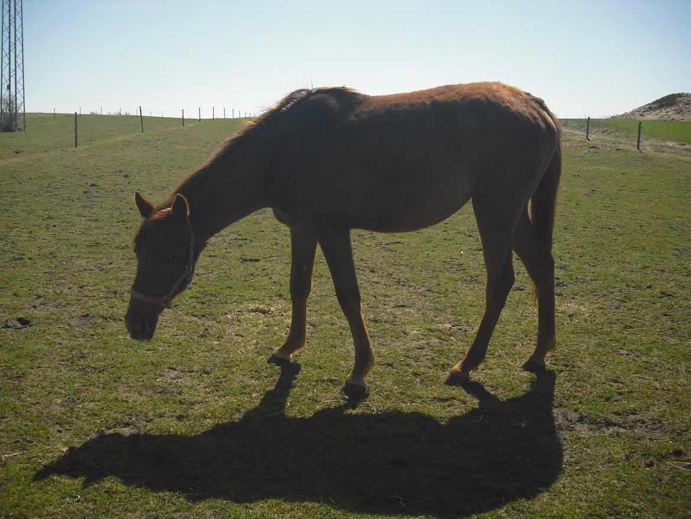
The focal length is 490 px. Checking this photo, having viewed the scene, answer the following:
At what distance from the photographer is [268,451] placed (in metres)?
3.27

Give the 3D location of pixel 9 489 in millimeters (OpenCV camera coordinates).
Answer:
(-1896, 1299, 2766)

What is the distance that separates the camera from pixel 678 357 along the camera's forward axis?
4.34 meters

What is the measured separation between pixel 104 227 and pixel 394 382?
6.93 meters

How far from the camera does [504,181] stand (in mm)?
4062

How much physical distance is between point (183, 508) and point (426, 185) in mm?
2895

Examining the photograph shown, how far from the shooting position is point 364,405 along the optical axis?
12.7 ft

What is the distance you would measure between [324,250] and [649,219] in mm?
8227

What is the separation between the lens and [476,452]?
3.23 meters

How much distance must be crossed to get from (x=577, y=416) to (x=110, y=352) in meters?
4.01

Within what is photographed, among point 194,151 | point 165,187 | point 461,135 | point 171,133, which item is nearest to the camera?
point 461,135

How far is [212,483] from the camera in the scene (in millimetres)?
2916

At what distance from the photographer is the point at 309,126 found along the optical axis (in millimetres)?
4125

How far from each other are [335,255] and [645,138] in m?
25.8

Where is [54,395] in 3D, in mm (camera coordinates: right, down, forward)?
(-2249, 1046, 3779)

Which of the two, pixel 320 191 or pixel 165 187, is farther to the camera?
pixel 165 187

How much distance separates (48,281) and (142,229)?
11.4ft

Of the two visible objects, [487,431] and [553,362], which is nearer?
[487,431]

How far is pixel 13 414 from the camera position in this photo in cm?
351

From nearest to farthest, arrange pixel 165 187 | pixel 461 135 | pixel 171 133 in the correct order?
pixel 461 135 → pixel 165 187 → pixel 171 133

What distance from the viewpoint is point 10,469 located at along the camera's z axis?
293cm

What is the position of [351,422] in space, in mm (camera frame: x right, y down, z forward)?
(41, 1202, 3605)

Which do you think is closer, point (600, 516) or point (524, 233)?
point (600, 516)
